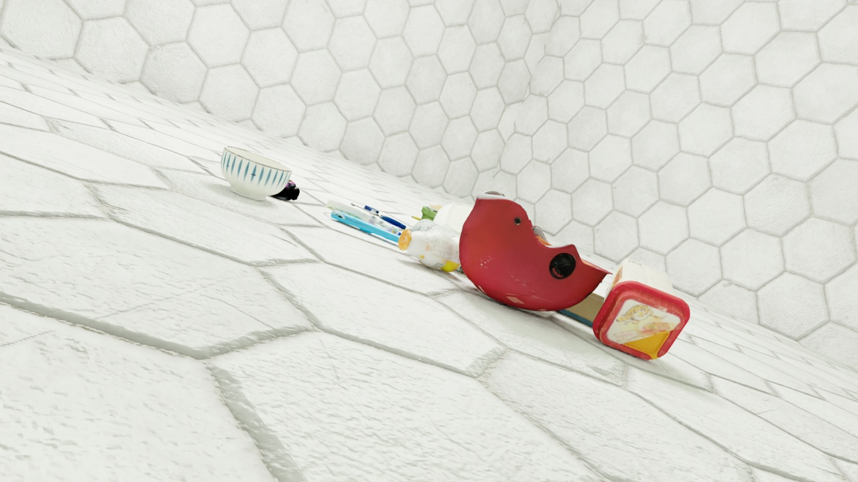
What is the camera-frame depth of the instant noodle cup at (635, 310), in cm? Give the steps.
Edge pixels: (662, 272), (625, 352)
Physical size parallel to the image plane ≈ 13.5 cm
Size in the image = √((662 - 625)² + (352 - 272)²) = 88 px
Focal length ≈ 620 px
Depth = focal length · physical size / size in the image = 620 · 13.5 / 88 = 95.1 cm
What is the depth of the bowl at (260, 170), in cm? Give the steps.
Edge pixels: (220, 162), (287, 185)
Physical size parallel to the image plane ≈ 11.8 cm
Size in the image = √((287 - 220)² + (185 - 162)²) = 71 px
Depth = focal length · physical size / size in the image = 620 · 11.8 / 71 = 103.0 cm
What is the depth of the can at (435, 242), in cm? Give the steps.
Edge pixels: (405, 230), (459, 256)
Physical size parallel to the image plane ≈ 10.7 cm
Size in the image = √((459 - 405)² + (256 - 230)²) = 60 px
Depth = focal length · physical size / size in the image = 620 · 10.7 / 60 = 110.6 cm
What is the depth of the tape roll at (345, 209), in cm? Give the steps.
Edge pixels: (327, 202), (370, 217)
Physical size parallel to the image plane ≈ 8.6 cm
Size in the image = √((370 - 327)² + (217 - 202)²) = 46 px
Depth = focal length · physical size / size in the image = 620 · 8.6 / 46 = 115.9 cm
